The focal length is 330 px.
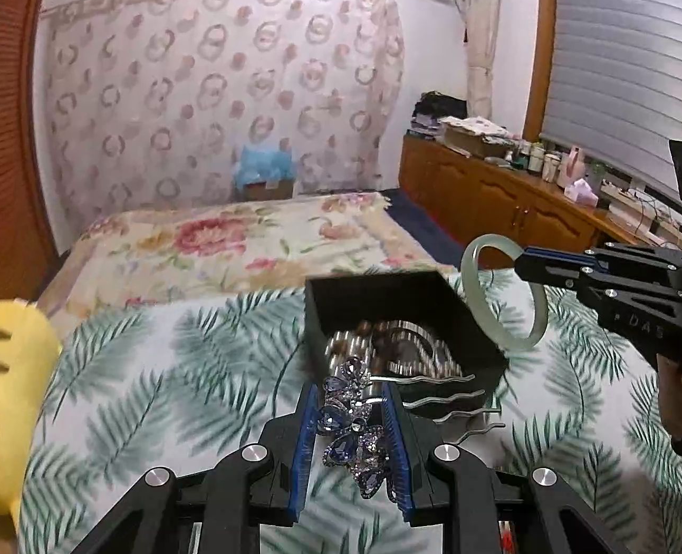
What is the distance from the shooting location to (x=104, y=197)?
5.308ft

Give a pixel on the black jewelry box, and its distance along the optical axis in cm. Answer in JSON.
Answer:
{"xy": [399, 289], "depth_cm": 29.7}

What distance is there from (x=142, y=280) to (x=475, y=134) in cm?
164.4

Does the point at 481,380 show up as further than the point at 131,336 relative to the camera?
No

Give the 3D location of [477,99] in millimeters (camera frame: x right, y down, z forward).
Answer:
(884, -1212, 1798)

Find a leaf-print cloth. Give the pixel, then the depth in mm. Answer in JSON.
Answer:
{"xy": [166, 373], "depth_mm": 241}

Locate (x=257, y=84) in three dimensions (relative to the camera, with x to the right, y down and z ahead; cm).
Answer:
(-51.0, -118.2, 168.1)

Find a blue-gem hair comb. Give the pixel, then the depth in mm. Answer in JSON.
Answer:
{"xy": [351, 426], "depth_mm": 113}

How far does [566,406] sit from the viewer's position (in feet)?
0.76

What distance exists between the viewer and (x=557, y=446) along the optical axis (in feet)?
0.64

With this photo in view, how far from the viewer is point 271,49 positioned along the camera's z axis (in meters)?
1.58

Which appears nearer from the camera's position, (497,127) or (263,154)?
(497,127)

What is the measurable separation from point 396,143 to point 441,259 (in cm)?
147.1

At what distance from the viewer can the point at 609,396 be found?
238 millimetres

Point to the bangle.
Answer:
[467,268]

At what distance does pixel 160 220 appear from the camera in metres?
1.15

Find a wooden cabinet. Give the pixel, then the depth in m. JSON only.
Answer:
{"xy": [499, 200], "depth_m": 1.489}

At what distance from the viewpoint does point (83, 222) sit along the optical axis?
63.64 inches

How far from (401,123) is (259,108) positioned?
99.4 cm

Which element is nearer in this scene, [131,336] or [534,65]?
[131,336]

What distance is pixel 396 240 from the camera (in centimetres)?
114.2

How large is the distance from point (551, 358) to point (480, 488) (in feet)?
0.98

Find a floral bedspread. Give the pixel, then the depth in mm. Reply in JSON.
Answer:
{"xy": [224, 247], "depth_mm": 1020}
